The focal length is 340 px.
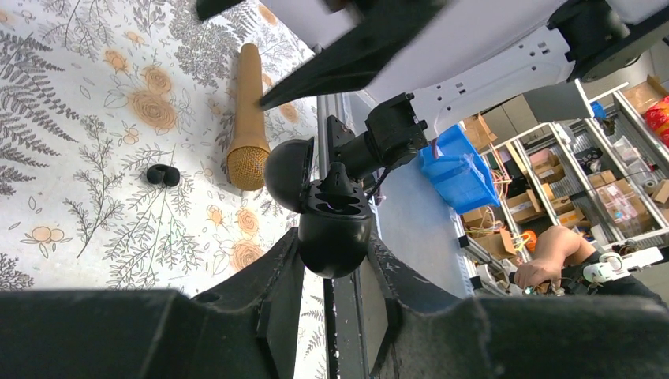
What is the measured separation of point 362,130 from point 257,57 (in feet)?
0.981

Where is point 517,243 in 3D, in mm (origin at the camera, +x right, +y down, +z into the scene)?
(1808, 502, 3352)

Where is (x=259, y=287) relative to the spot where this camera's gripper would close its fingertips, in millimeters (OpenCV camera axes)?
(-16, 4, -68)

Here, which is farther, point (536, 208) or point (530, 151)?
point (530, 151)

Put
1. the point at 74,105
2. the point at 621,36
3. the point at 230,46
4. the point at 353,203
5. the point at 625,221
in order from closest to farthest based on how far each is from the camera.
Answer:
the point at 353,203 < the point at 74,105 < the point at 621,36 < the point at 230,46 < the point at 625,221

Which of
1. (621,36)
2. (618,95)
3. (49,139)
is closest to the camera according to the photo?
(49,139)

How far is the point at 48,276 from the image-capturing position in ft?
0.692

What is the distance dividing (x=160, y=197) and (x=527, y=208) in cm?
423.1

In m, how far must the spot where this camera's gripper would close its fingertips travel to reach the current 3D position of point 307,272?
0.259

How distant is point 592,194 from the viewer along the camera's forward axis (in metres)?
3.384

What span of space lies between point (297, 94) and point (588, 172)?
4.416m

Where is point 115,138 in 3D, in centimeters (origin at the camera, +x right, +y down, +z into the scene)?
(-18.7, -4.6, 28.5)

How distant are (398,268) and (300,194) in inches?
1.42

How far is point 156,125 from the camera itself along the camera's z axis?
0.322 meters

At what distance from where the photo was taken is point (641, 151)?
3.317m

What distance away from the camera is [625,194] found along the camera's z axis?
3.181 metres

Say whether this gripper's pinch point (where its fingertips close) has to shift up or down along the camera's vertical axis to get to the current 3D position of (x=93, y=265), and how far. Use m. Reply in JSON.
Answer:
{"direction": "down", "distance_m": 0.032}

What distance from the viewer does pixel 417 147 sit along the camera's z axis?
481 mm

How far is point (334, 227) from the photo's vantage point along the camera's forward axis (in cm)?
10.3

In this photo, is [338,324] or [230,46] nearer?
[338,324]

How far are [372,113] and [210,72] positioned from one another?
0.223 m

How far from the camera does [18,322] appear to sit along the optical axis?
32 mm

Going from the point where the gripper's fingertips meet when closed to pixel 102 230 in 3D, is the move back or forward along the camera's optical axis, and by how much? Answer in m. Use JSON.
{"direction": "forward", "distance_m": 0.097}

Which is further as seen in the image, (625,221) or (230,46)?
(625,221)

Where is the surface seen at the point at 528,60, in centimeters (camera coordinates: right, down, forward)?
(23.7, -16.4, 41.5)

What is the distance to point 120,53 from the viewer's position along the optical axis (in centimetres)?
32.5

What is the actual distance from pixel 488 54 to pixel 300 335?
2.382 ft
